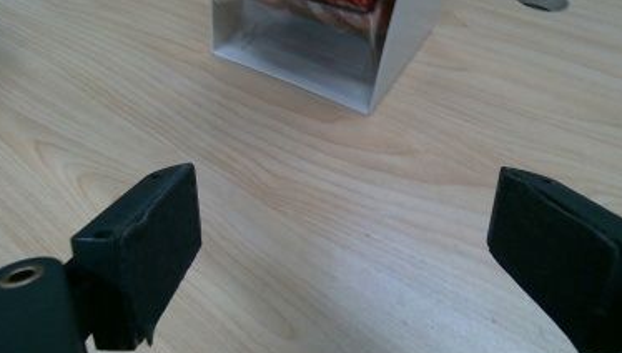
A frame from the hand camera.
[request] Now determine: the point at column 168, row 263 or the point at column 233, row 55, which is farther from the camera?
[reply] The point at column 233, row 55 is further.
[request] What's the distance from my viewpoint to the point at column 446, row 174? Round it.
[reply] It's 21 centimeters away.
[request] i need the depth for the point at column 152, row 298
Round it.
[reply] The depth is 7 centimeters.
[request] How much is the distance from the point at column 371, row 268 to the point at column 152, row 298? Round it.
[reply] 13 centimeters or so.
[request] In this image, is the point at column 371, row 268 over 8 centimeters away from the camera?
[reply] Yes
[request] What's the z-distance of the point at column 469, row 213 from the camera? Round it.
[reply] Looks like 20 centimeters.
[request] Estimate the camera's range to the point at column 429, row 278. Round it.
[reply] 18 centimeters or so.
